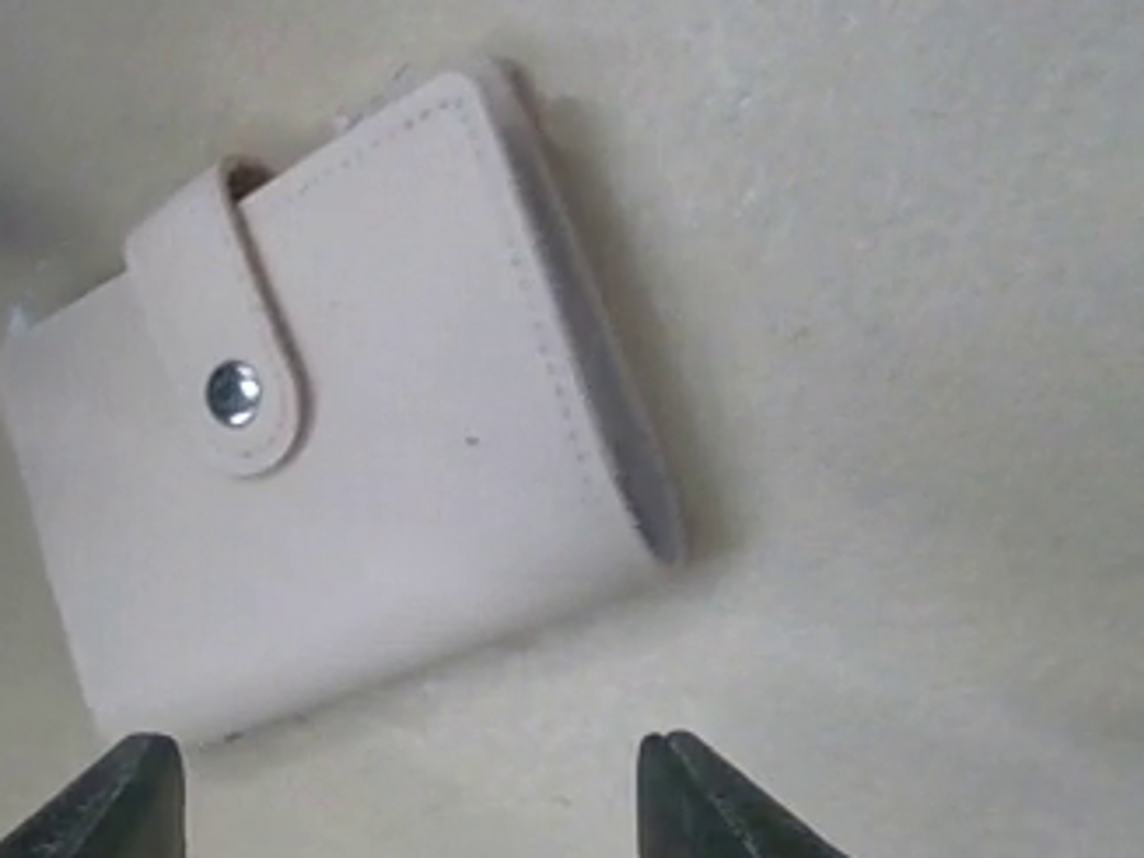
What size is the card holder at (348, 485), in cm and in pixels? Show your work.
Actual span ≈ 7.8 cm
Opposite edges: (219, 169), (408, 670)
Span in the image = √((408 - 219)² + (670 - 169)²) = 535 px
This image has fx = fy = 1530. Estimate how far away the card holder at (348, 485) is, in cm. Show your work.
Distance = focal length × actual span / span in the image = 1530 × 7.8 / 535 = 22.3 cm
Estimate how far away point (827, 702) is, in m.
0.205
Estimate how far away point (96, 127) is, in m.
0.257
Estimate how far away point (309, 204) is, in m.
0.213
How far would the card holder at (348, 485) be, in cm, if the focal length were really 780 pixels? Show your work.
Distance = focal length × actual span / span in the image = 780 × 7.8 / 535 = 11.4 cm
